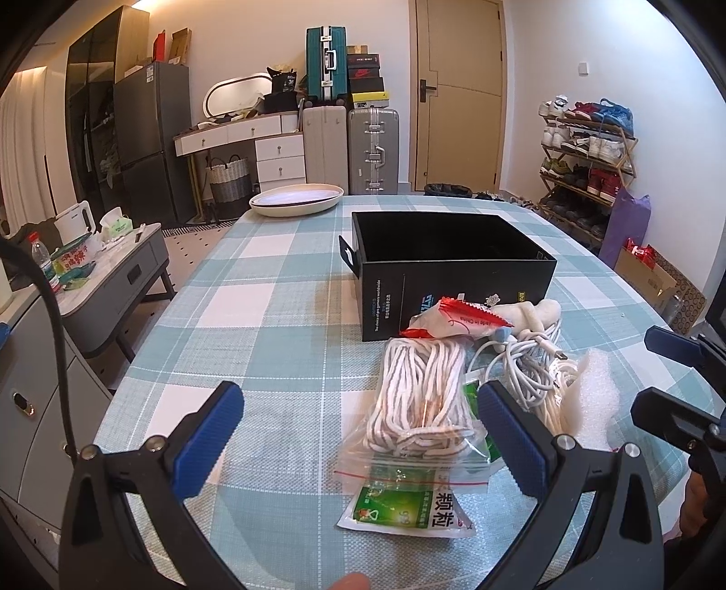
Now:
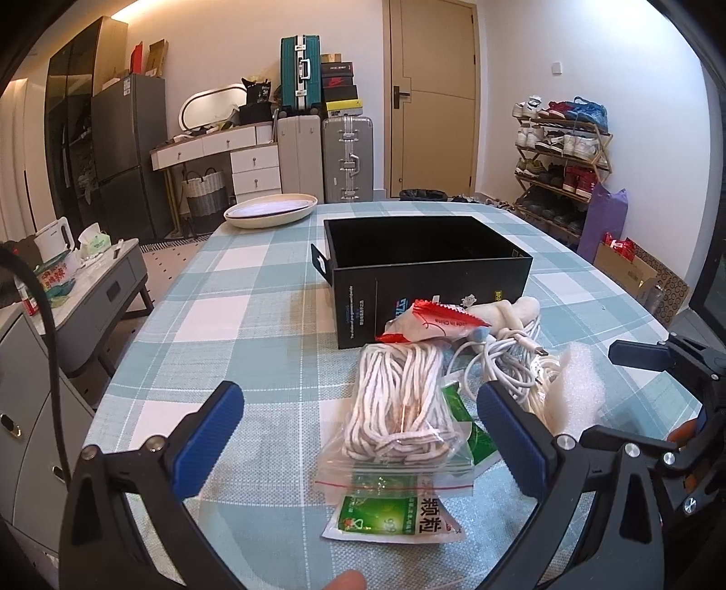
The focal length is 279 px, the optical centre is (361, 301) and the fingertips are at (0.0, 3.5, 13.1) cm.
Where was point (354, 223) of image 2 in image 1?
[381, 216]
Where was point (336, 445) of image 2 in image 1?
[357, 437]
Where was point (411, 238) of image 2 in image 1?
[438, 234]
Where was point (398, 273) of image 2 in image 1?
[425, 270]
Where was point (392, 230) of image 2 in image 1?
[419, 226]
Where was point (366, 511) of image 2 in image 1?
[382, 502]
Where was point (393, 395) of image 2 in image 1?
[416, 390]
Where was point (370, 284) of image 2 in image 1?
[397, 279]
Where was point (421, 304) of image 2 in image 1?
[447, 302]
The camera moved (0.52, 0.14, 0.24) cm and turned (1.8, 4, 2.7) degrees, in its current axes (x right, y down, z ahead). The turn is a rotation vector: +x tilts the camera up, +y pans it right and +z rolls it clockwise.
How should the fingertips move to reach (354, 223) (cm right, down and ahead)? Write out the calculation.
Match in image 1: (381, 216)
Lens distortion: small
Corrected for the turn = (381, 216) rotated by (-1.8, -4, -2.7) degrees = (358, 225)
Parallax in x = 358 - 354 = 4 px, too small to triangulate
Estimated depth ~ 28.7 cm
Right of the camera ~ -0.8 cm
Down from the camera ~ -8.3 cm
Offset = (right, down, depth) - fingertips = (-0.8, -8.3, 28.7) - (0.0, 3.5, 13.1) = (-0.8, -11.8, 15.6) cm
Between the fingers? no
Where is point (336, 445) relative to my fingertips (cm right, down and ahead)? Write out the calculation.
Match in image 1: (357, 437)
Lens distortion: too large to triangulate
Estimated depth ~ 13.7 cm
Right of the camera ~ -1.4 cm
Down from the camera ~ 7.8 cm
Offset = (right, down, depth) - fingertips = (-1.4, 7.8, 13.7) - (0.0, 3.5, 13.1) = (-1.4, 4.3, 0.6) cm
Between the fingers? no
